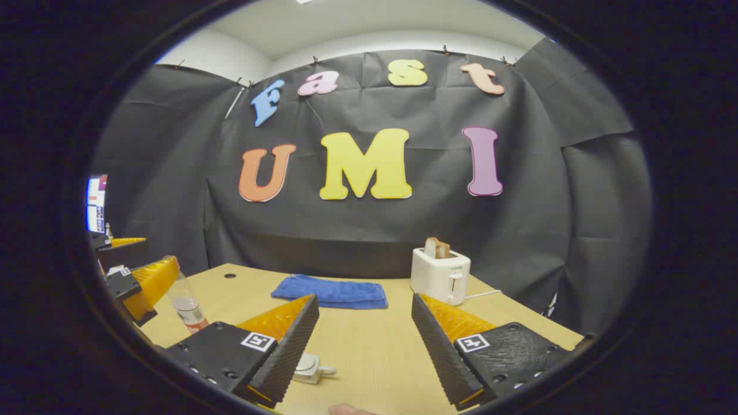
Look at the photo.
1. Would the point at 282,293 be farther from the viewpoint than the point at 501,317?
Yes.
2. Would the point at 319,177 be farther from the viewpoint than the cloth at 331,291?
Yes.
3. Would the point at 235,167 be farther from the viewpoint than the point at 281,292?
Yes.
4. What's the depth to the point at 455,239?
It's about 62.8 cm away.
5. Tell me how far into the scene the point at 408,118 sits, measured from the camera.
Somewhere near 68.3 cm.
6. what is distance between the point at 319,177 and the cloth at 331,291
My estimate is 47.4 cm.
